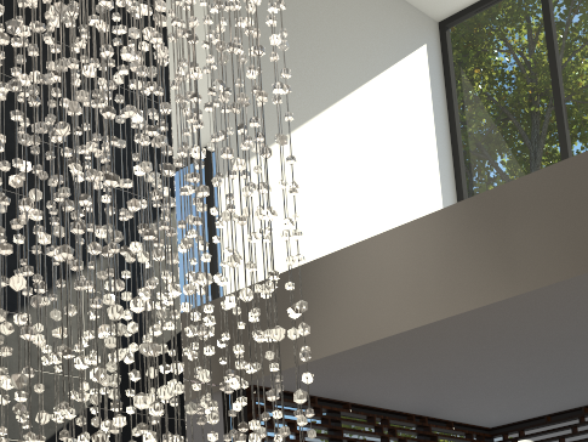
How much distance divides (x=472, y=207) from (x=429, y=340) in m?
0.68

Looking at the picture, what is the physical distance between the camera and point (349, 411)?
5869 mm

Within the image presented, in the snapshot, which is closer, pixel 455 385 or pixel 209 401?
pixel 209 401

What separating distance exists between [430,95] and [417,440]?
2719 mm

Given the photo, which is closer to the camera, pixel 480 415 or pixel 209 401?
pixel 209 401

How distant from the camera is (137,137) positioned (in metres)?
3.90

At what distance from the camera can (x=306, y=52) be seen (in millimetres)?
6839

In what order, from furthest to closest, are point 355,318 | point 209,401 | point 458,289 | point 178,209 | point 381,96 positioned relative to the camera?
point 381,96, point 178,209, point 355,318, point 458,289, point 209,401

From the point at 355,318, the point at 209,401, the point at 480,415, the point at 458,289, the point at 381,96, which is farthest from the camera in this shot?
the point at 381,96

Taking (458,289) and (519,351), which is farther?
(519,351)

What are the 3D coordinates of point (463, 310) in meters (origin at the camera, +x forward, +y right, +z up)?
(4.48, 0.73, -0.38)

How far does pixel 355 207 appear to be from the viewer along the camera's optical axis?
22.0 ft

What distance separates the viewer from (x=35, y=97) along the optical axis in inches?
142

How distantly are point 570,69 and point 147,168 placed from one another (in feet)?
14.9

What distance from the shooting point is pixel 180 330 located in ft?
17.4

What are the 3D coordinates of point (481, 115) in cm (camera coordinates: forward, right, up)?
(770, 136, 74)

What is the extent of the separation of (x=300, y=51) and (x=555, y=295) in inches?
117

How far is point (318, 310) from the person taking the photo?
510 centimetres

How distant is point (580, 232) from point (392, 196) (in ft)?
9.60

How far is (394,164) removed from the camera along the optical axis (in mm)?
7181

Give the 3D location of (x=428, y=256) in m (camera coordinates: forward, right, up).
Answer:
(4.70, 0.60, -0.16)

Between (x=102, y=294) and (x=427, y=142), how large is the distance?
4.25 m

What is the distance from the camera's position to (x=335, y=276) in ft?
16.7
